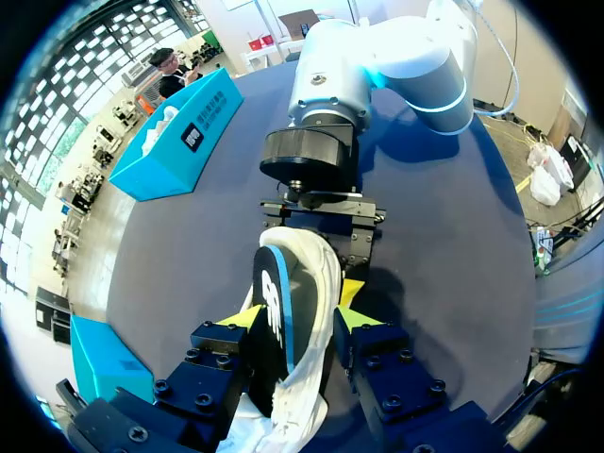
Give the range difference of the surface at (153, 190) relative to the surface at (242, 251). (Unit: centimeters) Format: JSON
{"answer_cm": 10.6}
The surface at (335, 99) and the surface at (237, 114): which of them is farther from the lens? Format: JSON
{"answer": "surface at (237, 114)"}
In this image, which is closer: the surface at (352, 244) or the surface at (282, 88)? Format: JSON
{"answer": "surface at (352, 244)"}
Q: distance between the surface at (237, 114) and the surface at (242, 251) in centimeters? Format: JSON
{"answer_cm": 42.1}
